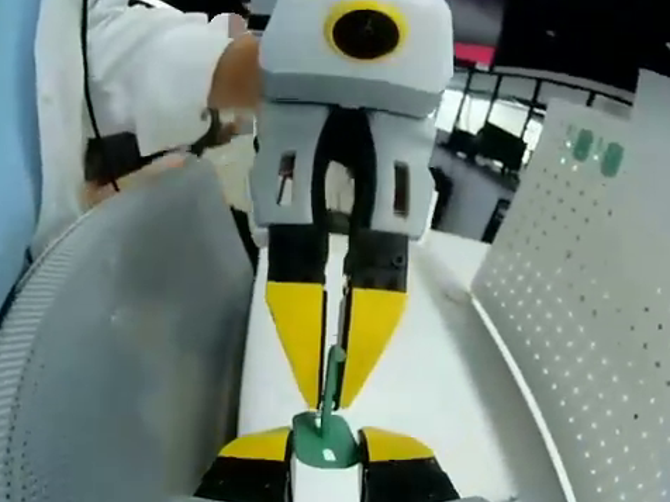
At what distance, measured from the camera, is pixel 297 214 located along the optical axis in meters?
0.110

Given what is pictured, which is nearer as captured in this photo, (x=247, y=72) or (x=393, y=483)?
(x=393, y=483)

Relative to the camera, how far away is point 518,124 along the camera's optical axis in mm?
3646

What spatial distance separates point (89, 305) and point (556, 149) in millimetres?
528

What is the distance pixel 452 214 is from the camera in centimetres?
253.0

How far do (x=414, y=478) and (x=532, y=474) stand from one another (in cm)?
30.8

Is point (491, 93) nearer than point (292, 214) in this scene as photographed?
No

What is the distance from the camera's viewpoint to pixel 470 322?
420 mm

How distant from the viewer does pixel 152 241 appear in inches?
8.81

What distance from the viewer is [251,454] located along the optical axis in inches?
2.95

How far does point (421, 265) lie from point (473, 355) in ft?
0.698

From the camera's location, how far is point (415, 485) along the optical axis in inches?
2.30

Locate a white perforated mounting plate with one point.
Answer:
[603, 308]

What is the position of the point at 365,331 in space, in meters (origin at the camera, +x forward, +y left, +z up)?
(0.101, -0.011, -0.028)

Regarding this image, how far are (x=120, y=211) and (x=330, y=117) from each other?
0.588 ft

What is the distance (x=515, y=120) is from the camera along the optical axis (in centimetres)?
369.1

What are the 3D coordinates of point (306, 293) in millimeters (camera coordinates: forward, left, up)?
(102, 10, -14)

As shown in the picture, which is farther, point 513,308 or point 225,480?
point 513,308
